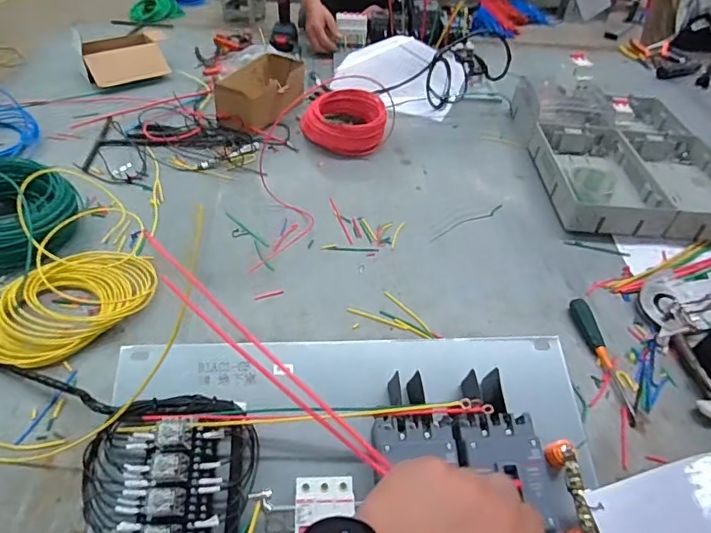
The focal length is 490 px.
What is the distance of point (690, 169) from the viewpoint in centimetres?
104.5

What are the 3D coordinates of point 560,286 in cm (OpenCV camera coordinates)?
(32.2, 3.2, 78.6)

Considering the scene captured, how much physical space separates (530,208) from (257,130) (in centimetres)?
56.9

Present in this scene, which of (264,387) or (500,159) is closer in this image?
(264,387)

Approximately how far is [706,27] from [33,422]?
7.450 ft

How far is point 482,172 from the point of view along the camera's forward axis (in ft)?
3.289

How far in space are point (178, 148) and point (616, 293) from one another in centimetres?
84.4

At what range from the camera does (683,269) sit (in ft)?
2.824

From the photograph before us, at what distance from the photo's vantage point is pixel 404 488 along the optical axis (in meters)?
0.271

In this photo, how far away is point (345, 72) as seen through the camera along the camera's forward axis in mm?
1224

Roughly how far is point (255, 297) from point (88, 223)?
1.153 feet

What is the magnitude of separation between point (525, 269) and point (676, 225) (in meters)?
0.294

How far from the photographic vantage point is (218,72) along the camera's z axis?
1227mm

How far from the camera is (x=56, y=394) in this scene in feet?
1.922

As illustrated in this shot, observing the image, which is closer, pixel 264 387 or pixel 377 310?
pixel 264 387

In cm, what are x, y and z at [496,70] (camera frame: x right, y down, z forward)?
(36.9, -51.7, 130.8)

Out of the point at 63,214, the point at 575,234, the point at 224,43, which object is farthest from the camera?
the point at 224,43

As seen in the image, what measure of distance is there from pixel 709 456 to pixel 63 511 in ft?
2.258

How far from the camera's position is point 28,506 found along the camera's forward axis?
1.617 feet

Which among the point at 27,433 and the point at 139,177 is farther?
the point at 139,177

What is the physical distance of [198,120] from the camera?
107.9cm

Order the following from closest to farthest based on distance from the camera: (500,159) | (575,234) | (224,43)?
(575,234)
(500,159)
(224,43)

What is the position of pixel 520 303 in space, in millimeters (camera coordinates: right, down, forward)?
(253, 57, 765)
